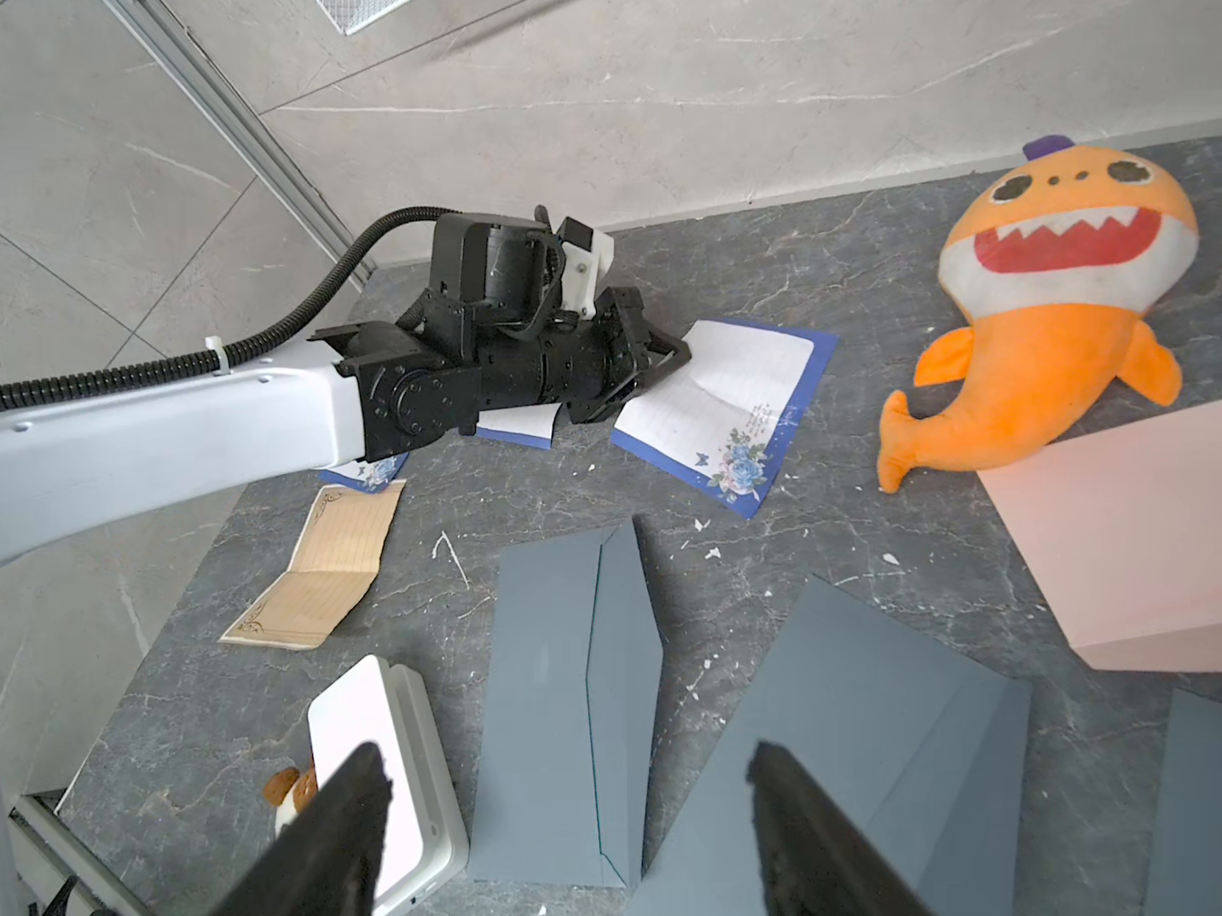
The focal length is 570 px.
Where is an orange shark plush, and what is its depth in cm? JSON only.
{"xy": [1070, 246], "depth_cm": 32.4}
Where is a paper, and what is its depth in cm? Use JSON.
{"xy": [712, 424], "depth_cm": 46.9}
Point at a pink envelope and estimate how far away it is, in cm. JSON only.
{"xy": [1218, 530], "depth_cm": 30.1}
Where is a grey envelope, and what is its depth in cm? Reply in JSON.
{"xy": [576, 665], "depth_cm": 41.4}
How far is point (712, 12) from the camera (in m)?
0.483
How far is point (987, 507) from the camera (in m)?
0.352
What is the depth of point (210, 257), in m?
0.732
